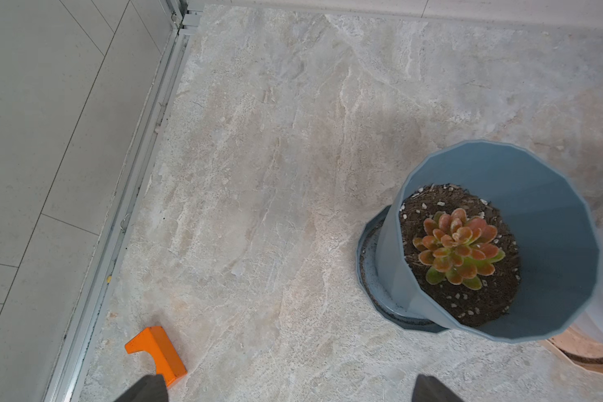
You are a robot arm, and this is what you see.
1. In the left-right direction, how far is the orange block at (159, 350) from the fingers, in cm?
Left: 13.1cm.
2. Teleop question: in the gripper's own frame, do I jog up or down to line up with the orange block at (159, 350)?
Down.
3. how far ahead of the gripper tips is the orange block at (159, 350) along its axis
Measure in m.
0.134m.
